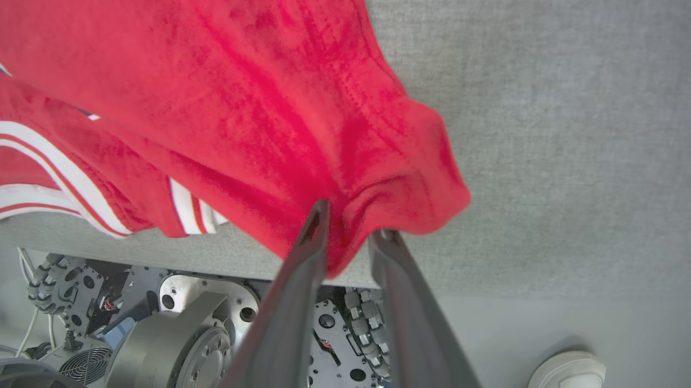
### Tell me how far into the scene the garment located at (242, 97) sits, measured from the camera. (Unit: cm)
11.5

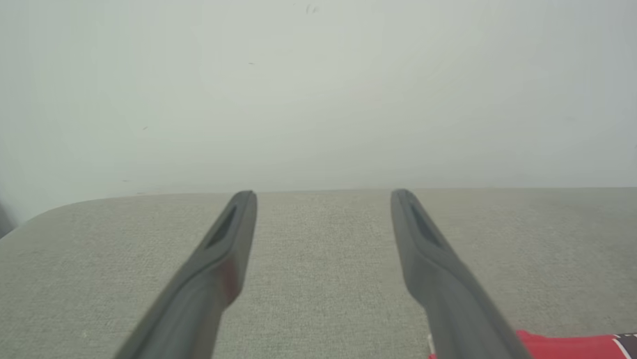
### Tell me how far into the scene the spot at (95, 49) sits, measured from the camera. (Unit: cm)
60.1

